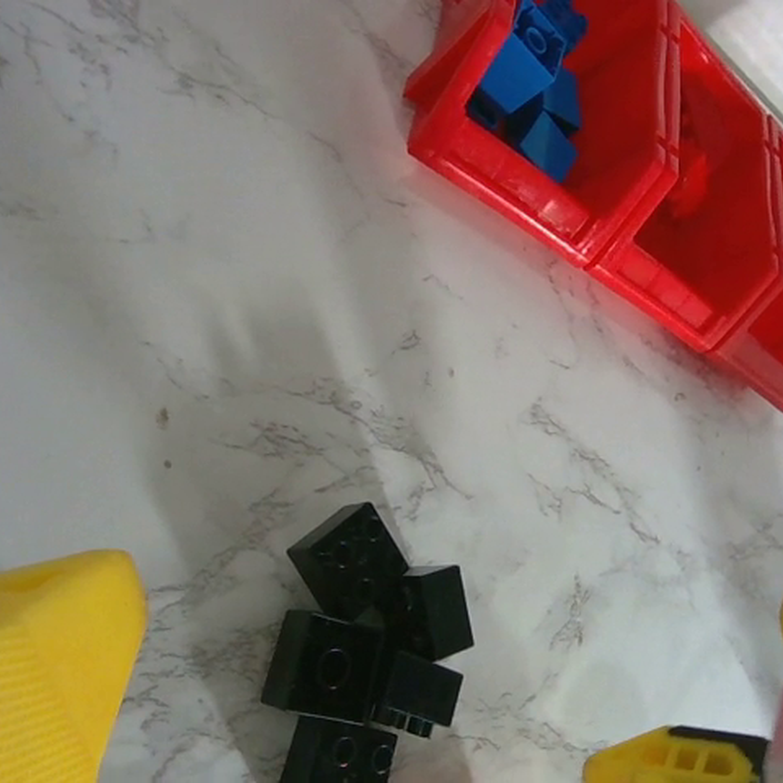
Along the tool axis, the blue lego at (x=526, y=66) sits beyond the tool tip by 27 centimetres.
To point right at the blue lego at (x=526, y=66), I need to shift 3 centimetres to the right and 6 centimetres up.
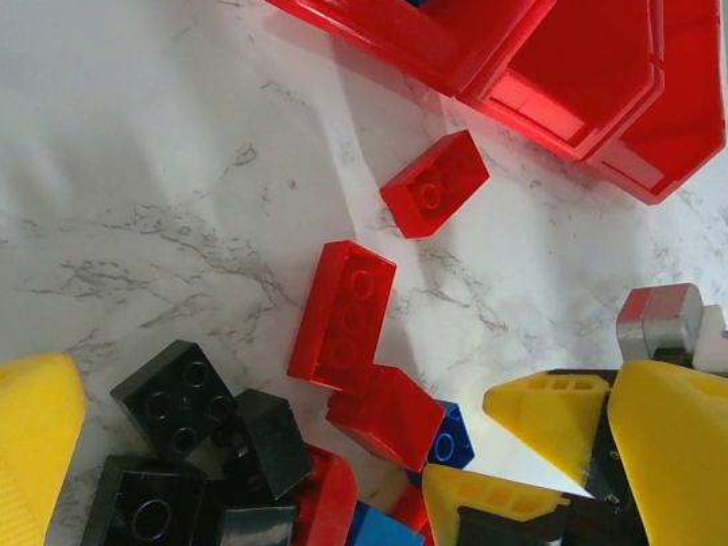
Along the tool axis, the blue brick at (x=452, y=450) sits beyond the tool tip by 11 centimetres.
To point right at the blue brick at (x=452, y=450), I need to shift 5 centimetres to the right and 16 centimetres down.
